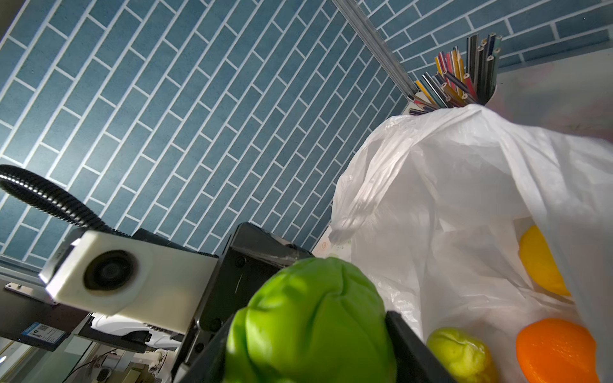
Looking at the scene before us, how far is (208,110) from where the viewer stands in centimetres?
57.7

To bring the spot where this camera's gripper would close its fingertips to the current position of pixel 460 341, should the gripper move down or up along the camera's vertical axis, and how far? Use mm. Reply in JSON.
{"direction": "down", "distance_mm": 105}

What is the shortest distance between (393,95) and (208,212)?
2.325 feet

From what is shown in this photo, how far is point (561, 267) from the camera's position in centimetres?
12.0

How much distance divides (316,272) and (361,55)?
2.509ft

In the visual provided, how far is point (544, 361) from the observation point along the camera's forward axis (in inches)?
8.29

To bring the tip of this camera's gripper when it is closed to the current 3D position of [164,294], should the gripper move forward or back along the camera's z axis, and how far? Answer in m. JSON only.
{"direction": "forward", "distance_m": 0.024}

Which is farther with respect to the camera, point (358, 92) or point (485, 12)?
point (358, 92)

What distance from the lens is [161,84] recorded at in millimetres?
528

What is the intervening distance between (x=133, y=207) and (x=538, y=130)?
2.474 feet

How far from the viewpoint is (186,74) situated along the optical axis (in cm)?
54.1

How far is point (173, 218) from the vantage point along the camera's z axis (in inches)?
24.08

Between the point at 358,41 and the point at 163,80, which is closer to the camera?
the point at 163,80

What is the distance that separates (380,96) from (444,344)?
0.689 meters

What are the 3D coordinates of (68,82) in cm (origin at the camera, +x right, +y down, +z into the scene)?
(-53.1, -24.3, 47.3)

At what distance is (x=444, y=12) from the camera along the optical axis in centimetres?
48.8

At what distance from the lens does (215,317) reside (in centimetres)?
12.1

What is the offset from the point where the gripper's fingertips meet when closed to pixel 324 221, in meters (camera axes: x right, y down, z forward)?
(0.050, 0.023, 0.689)

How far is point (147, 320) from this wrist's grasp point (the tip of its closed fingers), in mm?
88

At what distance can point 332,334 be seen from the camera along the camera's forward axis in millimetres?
69

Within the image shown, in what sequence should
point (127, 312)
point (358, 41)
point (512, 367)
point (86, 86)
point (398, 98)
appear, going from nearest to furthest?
point (127, 312) < point (512, 367) < point (86, 86) < point (358, 41) < point (398, 98)

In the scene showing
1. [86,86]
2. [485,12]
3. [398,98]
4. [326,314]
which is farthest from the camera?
[398,98]

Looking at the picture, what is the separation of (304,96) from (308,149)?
148 mm

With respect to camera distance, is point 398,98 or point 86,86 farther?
point 398,98

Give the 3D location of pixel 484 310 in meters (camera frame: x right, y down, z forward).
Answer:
(0.245, 0.146, 0.306)

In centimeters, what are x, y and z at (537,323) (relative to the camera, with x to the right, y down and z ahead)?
(24.1, 12.2, 22.9)

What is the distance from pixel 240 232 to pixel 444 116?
165mm
